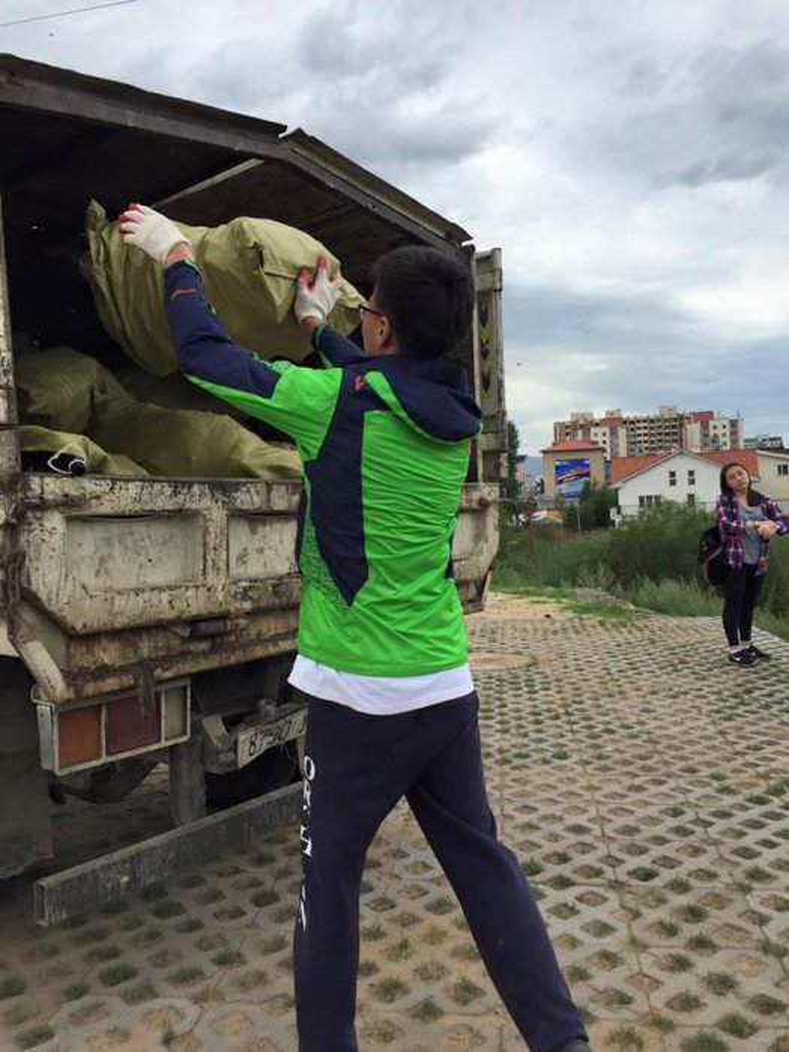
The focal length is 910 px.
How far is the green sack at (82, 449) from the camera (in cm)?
259.8
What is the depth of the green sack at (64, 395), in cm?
304.3
